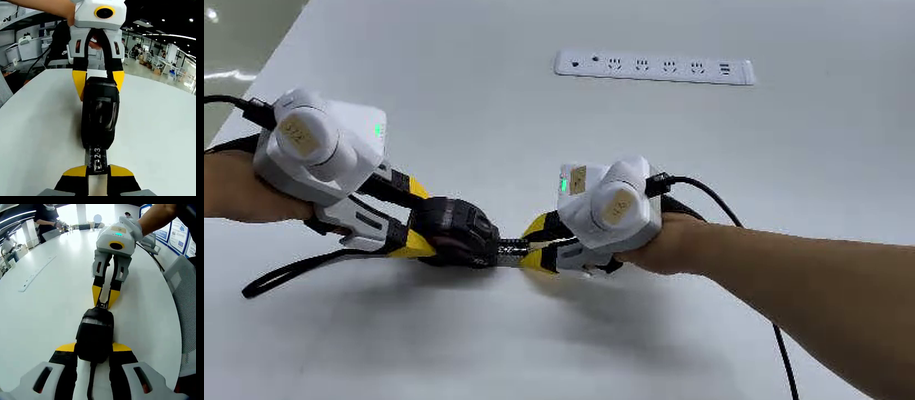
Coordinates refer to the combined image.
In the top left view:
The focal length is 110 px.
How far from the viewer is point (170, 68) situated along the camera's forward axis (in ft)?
12.327

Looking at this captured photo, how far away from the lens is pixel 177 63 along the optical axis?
4.043 m

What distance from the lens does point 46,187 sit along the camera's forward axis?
0.081 metres

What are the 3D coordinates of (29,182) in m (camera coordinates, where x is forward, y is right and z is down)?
(0.078, -0.090, 0.103)

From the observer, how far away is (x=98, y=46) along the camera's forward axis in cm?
18.5

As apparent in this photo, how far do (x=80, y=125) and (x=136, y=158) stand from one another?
111 millimetres

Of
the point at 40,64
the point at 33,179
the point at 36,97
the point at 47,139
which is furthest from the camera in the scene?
the point at 40,64

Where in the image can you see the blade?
(97, 159)

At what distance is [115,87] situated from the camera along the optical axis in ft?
0.412

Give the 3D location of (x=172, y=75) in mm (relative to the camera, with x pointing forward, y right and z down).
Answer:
(3789, 3329, -1148)

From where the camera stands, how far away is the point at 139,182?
0.098m

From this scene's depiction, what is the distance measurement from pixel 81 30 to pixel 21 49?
1.326m

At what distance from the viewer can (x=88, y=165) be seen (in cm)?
10.5

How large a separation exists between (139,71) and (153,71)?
809mm

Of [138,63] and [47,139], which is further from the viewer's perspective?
[138,63]

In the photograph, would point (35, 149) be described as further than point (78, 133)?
No

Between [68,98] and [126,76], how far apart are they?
0.315 m

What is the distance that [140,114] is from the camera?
9.06 inches
